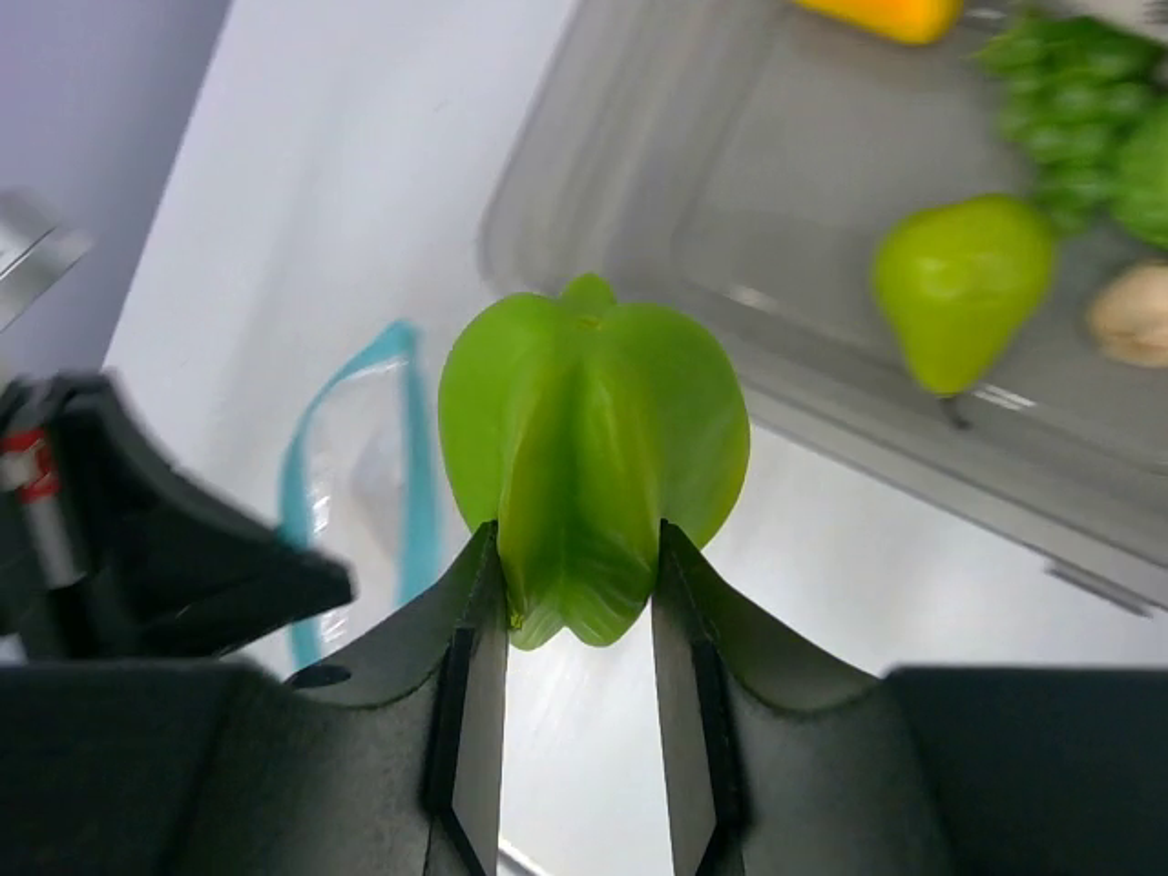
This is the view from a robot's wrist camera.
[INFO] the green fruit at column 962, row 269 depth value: 12 inches
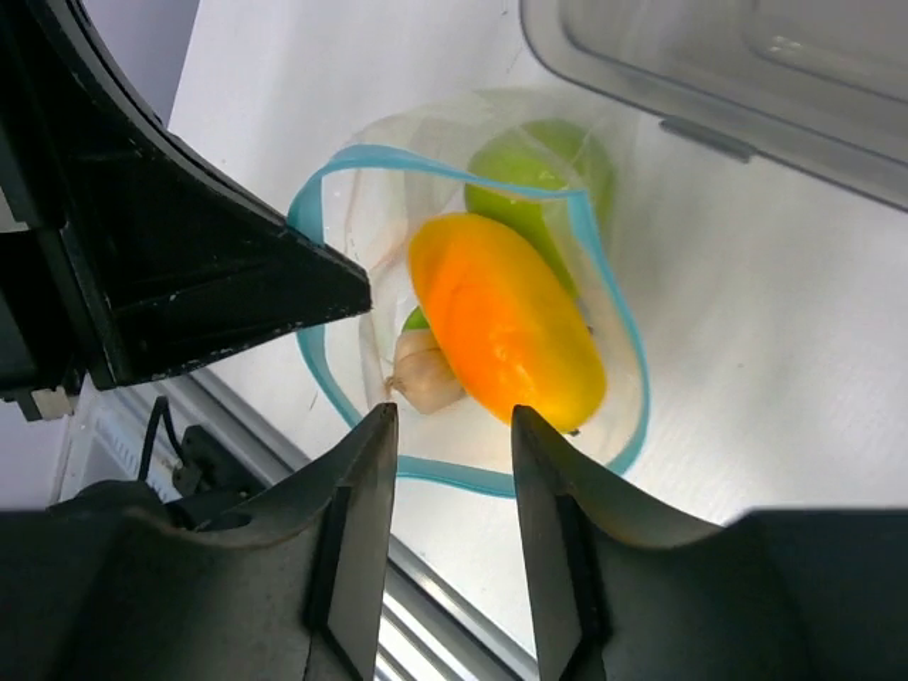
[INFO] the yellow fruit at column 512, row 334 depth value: 9 inches
